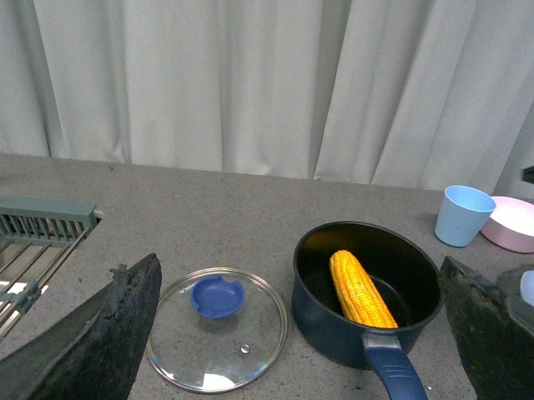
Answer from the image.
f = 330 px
forward distance from the gripper tips along the tool axis to the corn at (364, 307):
18cm
the pot at (403, 272) distance (gripper tips):
38cm
the corn at (364, 307) left or right of hand:
Right
wrist-cam vertical offset from the gripper's centerline to the corn at (364, 307):
21cm down
